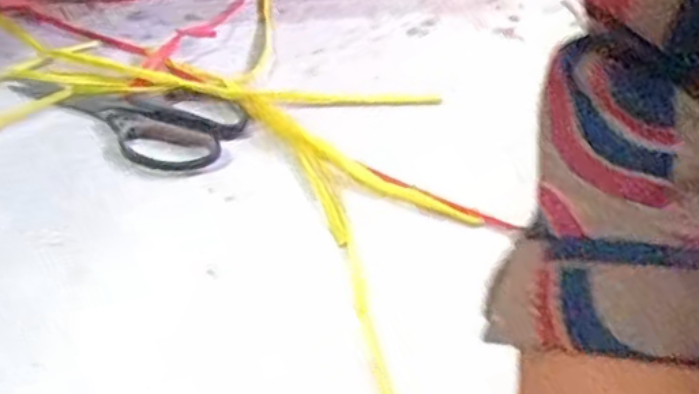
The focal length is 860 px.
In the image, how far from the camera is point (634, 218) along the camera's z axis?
22.4 cm

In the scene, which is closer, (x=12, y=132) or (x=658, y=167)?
(x=658, y=167)

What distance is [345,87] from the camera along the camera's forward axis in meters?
0.68

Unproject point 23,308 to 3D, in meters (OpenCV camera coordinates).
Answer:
(-0.189, 0.065, 0.496)

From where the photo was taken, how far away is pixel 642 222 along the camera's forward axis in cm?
22.3

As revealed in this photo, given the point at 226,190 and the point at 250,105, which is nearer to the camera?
the point at 226,190

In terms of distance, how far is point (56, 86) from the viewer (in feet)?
2.09

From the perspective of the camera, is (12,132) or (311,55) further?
(311,55)

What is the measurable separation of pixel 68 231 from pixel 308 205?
155 mm

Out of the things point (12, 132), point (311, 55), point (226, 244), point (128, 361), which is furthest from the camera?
point (311, 55)

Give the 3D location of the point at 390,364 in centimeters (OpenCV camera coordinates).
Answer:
(2.3, 9.4, 47.8)

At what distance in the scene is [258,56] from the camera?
2.286ft

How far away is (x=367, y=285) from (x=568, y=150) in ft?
0.97

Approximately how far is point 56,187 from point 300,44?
253 mm

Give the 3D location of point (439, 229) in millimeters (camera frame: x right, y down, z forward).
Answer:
(59, 22, 566)

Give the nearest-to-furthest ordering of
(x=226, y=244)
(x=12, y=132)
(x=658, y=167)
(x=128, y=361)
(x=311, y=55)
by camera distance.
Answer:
(x=658, y=167), (x=128, y=361), (x=226, y=244), (x=12, y=132), (x=311, y=55)

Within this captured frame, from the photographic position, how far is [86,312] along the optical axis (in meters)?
0.50

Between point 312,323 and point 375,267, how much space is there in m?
0.06

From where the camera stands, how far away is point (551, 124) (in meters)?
0.25

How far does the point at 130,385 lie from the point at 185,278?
0.08 m

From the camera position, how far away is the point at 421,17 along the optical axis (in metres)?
0.79

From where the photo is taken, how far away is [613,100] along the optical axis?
9.24 inches

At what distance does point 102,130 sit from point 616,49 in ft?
1.47
